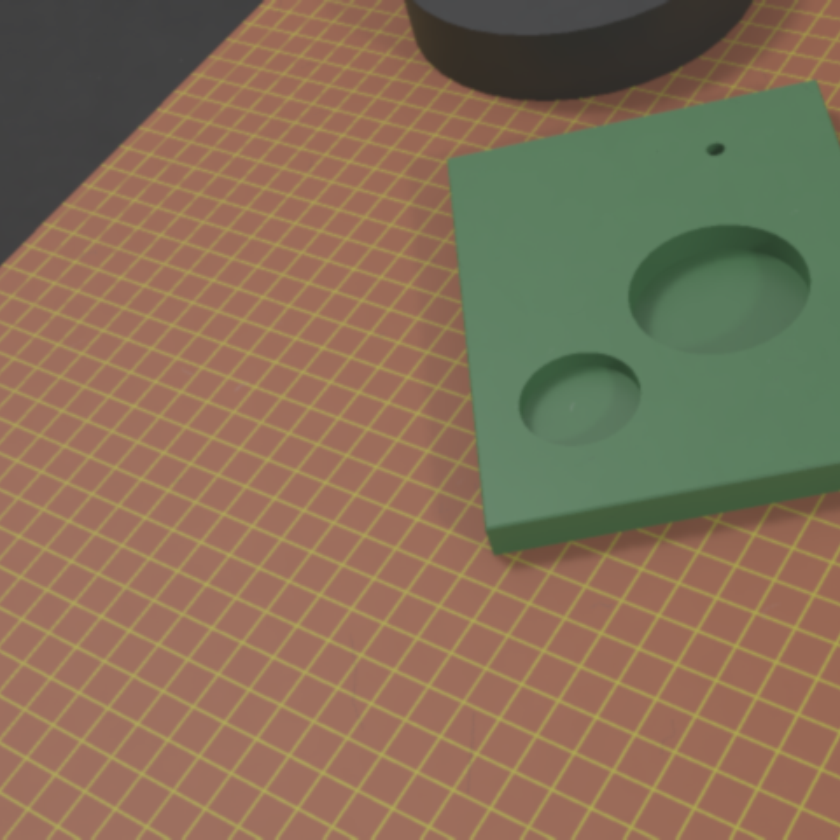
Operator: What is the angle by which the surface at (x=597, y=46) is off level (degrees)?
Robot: 90
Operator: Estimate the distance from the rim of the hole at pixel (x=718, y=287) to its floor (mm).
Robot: 9
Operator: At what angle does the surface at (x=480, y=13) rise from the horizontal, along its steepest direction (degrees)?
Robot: 0
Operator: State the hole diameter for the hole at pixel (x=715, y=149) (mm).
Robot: 5
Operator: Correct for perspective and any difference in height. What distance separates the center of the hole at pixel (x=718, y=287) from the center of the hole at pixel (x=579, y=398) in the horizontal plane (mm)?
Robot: 47
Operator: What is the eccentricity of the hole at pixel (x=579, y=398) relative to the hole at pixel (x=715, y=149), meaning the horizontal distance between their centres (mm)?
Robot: 91
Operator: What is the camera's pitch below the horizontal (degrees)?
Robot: 47
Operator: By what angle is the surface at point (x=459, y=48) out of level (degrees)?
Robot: 90
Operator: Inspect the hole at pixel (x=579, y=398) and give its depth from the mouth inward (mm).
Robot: 5
